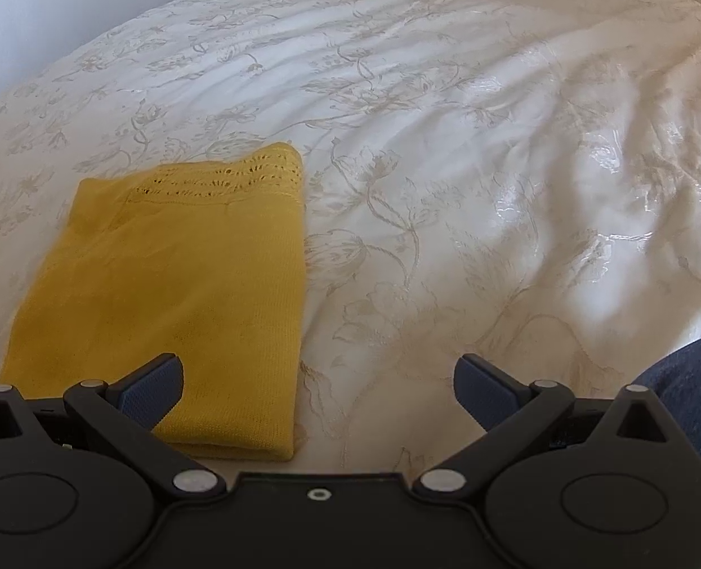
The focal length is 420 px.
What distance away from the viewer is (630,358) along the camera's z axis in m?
0.213

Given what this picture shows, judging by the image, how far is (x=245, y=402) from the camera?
210mm

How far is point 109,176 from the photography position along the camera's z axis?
39.4cm

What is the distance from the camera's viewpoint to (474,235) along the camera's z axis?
0.966 ft

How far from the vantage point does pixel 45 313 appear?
23.8 cm

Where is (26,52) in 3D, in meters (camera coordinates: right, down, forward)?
(-1.217, -0.868, 1.042)

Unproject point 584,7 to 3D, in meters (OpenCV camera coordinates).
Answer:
(0.502, -0.560, 0.628)

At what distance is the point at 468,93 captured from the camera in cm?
44.5

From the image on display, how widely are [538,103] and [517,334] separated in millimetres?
322

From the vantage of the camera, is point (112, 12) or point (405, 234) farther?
point (112, 12)

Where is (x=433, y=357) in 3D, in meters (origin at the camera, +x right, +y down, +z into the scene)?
(0.048, 0.041, 0.233)

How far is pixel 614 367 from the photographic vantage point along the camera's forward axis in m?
0.213

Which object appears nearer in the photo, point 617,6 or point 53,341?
point 53,341

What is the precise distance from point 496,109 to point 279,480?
45.7 centimetres

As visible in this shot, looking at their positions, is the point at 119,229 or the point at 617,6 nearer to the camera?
the point at 119,229

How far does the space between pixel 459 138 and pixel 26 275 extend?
432 millimetres

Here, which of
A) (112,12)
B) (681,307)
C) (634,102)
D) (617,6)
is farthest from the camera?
(112,12)

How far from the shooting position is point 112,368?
222 mm

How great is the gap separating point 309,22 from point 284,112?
1.046 feet

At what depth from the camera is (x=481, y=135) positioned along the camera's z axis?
38.2 cm

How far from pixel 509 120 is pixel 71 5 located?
1705 millimetres

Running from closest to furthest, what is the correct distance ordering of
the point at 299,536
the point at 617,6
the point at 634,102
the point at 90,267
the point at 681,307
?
the point at 299,536 < the point at 681,307 < the point at 90,267 < the point at 634,102 < the point at 617,6

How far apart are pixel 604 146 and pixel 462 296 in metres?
0.252
